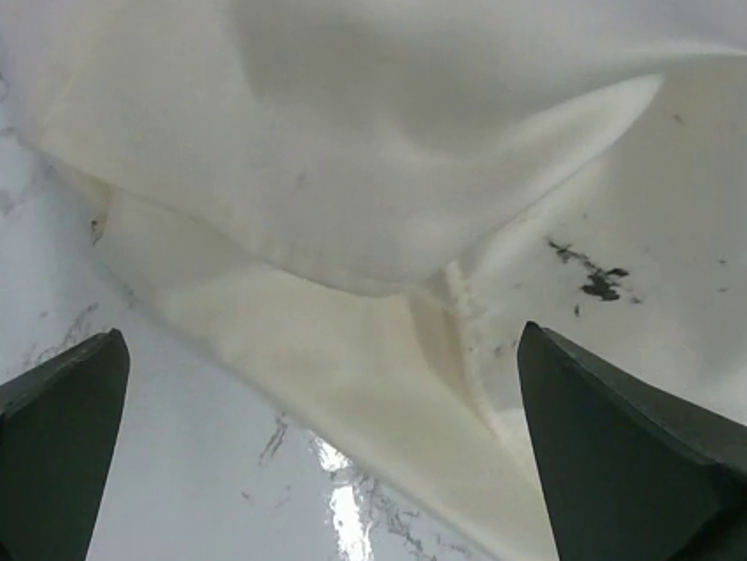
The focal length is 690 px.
Determine the left-right offset of the pillowcase near (458,71) from the fingertips. Report lengths in cm.
=> 3.5 centimeters to the right
Tell me the distance from the viewpoint to the pillowcase near (458,71). Report lengths in cm.
=> 17.2 centimeters
